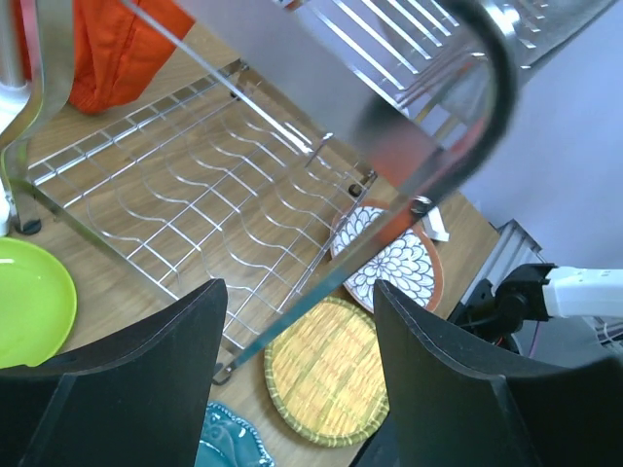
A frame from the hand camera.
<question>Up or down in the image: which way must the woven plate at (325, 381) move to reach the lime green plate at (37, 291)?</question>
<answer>up</answer>
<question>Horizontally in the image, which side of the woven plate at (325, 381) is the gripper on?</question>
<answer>left</answer>
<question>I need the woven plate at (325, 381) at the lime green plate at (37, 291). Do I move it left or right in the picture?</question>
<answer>left</answer>
